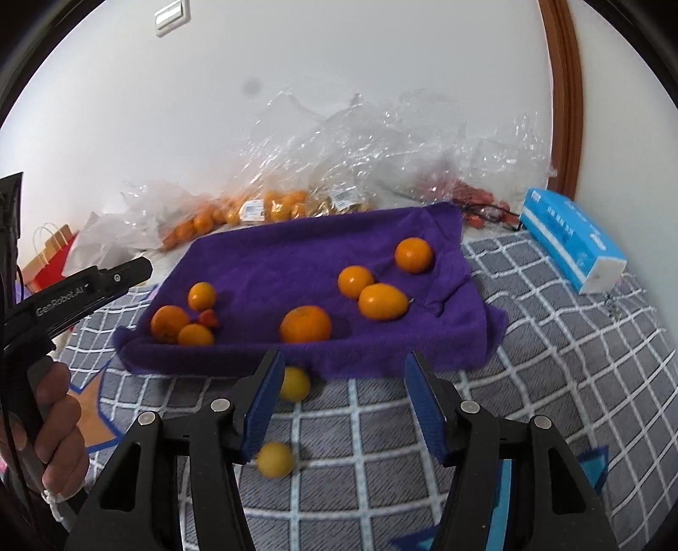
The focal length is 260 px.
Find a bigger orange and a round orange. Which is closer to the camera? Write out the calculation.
Bigger orange: pixel (305, 324), depth: about 19.7 cm
Round orange: pixel (413, 254), depth: about 25.8 cm
Depths: 19.7 < 25.8
Answer: bigger orange
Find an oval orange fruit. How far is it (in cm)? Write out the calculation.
Position in the image: (382, 301)
Opposite edges: (359, 297), (407, 308)
Apparent span = sqrt((407 - 359)^2 + (308 - 297)^2) = 49 px
Physical span: about 4.2 cm
Distance = focal length * physical span / apparent span = 260 * 4.2 / 49 = 22.3 cm
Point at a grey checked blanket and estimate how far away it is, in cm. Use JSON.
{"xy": [551, 360], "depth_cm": 15.5}
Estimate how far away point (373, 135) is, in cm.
32.5
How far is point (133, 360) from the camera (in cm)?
18.1
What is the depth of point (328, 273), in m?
0.29
